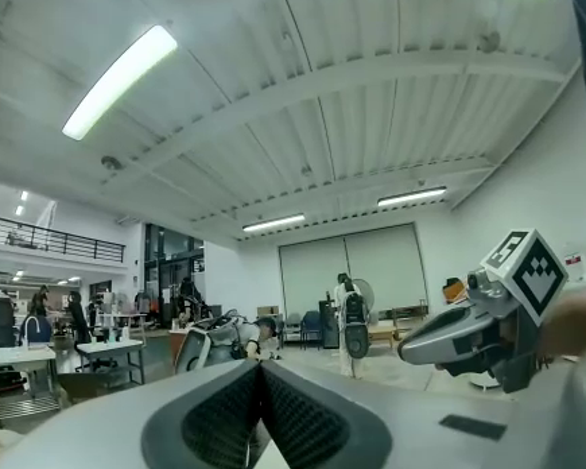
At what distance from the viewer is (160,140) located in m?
1.812

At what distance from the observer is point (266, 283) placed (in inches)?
194.28

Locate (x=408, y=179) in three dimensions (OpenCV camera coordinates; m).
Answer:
(1.843, -0.886, 3.103)

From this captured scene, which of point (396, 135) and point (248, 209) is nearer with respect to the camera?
point (396, 135)

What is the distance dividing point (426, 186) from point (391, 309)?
283.3 cm

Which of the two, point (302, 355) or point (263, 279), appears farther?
point (263, 279)

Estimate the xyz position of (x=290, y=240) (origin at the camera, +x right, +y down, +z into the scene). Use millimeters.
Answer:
(-64, 149, 5147)

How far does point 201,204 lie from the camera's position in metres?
3.219

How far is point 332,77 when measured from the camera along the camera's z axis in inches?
57.48

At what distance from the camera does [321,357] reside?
11.808 ft

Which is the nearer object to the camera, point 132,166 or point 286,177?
point 132,166

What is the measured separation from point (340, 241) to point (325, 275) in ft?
2.997

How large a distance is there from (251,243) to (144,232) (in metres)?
3.254

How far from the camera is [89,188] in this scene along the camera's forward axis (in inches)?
74.00

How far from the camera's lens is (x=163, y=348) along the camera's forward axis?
3.466 metres

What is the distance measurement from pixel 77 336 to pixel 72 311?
0.331 m

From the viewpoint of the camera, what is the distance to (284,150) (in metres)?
2.419

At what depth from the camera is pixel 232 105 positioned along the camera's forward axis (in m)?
1.632

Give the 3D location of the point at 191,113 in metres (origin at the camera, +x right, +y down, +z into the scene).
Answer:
(-0.889, -1.154, 1.634)

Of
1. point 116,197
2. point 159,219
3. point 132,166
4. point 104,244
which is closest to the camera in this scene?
point 132,166

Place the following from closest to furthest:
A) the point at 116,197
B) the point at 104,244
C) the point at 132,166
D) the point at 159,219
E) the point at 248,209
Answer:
the point at 132,166 < the point at 116,197 < the point at 159,219 < the point at 248,209 < the point at 104,244

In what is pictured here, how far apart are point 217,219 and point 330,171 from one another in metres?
2.314

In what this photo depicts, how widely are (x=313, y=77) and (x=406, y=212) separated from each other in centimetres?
435.4
